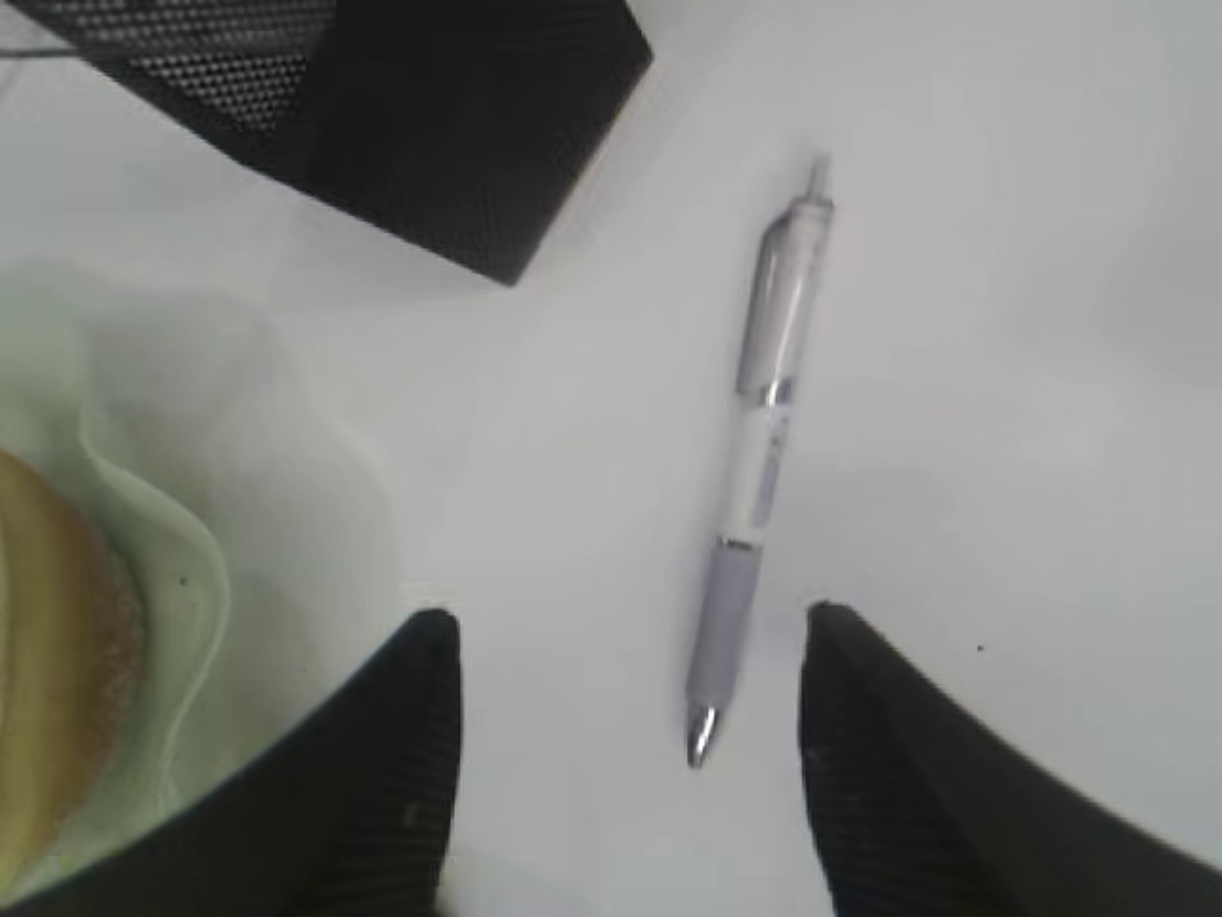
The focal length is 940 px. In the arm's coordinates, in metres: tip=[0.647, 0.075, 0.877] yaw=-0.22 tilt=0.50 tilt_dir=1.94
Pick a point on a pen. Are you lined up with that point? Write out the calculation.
Pen: pixel (755, 459)
Spot straight below the gripper: (753, 583)
Offset right in the picture ~ 0.000 m
Offset up in the picture ~ 0.030 m
Picture right, in the arm's axes = (cos(yaw), sin(yaw)) = (cos(-0.22), sin(-0.22)) = (0.976, -0.218)
Picture up, in the arm's axes = (-sin(yaw), cos(yaw)) = (0.218, 0.976)
Move = offset right * picture right + offset up * picture up = 0.000 * (0.976, -0.218) + 0.030 * (0.218, 0.976) = (0.007, 0.029) m
Goal = tip + move = (0.647, 0.075) + (0.007, 0.029) = (0.654, 0.104) m
Distance to move = sqrt(0.007**2 + 0.029**2) = 0.030 m
Lined up (within 0.02 m)? 0.030 >= 0.02, so no
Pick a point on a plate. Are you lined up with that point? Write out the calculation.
Plate: pixel (287, 518)
Spot straight below the gripper: (753, 583)
Offset right in the picture ~ -0.133 m
Offset up in the picture ~ 0.012 m
Picture right, in the arm's axes = (cos(yaw), sin(yaw)) = (cos(-0.22), sin(-0.22)) = (0.976, -0.218)
Picture up, in the arm's axes = (-sin(yaw), cos(yaw)) = (0.218, 0.976)
Move = offset right * picture right + offset up * picture up = -0.133 * (0.976, -0.218) + 0.012 * (0.218, 0.976) = (-0.127, 0.041) m
Goal = tip + move = (0.647, 0.075) + (-0.127, 0.041) = (0.520, 0.116) m
Distance to move = sqrt((-0.127)**2 + 0.041**2) = 0.133 m
Lined up (within 0.02 m)? 0.133 >= 0.02, so no
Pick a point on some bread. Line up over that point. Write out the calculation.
Bread: pixel (58, 686)
Spot straight below the gripper: (753, 583)
Offset right in the picture ~ -0.163 m
Offset up in the picture ~ -0.027 m
Picture right, in the arm's axes = (cos(yaw), sin(yaw)) = (cos(-0.22), sin(-0.22)) = (0.976, -0.218)
Picture up, in the arm's axes = (-sin(yaw), cos(yaw)) = (0.218, 0.976)
Move = offset right * picture right + offset up * picture up = -0.163 * (0.976, -0.218) + (-0.027) * (0.218, 0.976) = (-0.165, 0.009) m
Goal = tip + move = (0.647, 0.075) + (-0.165, 0.009) = (0.482, 0.084) m
Distance to move = sqrt((-0.165)**2 + 0.009**2) = 0.165 m
Already lined up (within 0.02 m)? 0.165 >= 0.02, so no
